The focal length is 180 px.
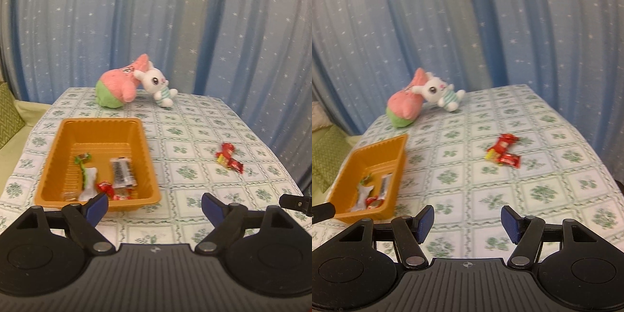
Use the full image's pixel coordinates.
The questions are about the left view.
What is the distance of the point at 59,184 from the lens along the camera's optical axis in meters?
0.32

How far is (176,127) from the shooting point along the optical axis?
1.919 ft

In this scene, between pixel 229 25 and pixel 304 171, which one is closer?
pixel 229 25

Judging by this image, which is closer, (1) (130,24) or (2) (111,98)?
(2) (111,98)

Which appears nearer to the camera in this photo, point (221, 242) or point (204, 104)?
point (221, 242)

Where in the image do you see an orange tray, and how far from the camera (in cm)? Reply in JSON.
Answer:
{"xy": [64, 134], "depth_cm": 40.3}

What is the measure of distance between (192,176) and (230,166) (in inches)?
4.71

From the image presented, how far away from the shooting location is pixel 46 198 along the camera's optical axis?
26.6 cm

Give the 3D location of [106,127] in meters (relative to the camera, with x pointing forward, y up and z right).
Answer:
(0.458, 0.074, -0.130)

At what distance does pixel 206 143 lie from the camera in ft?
1.76

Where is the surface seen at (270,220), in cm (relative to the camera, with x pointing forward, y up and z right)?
(7.2, -3.3, 5.7)

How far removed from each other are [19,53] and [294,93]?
1.86 meters

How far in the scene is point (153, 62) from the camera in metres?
0.86

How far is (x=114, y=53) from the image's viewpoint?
2.929 feet

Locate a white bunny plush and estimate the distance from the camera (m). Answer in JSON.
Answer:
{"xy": [158, 84], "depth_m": 0.625}

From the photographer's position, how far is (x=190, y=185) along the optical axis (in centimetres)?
40.3

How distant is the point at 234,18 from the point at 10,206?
3.646 ft

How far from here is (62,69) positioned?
920mm

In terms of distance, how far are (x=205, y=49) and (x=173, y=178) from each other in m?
0.74
